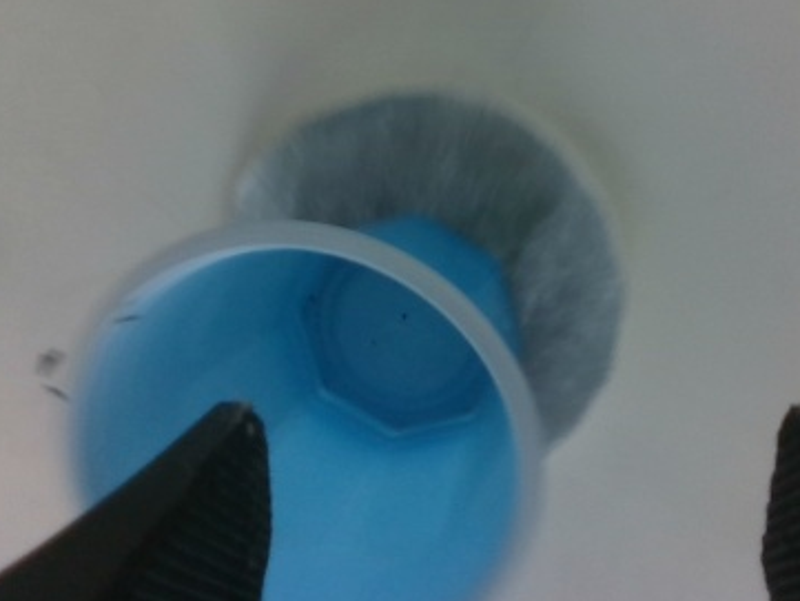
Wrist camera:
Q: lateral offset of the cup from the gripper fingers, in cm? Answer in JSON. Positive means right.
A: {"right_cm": -3.9}
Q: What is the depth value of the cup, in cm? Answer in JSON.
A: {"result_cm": 21.7}
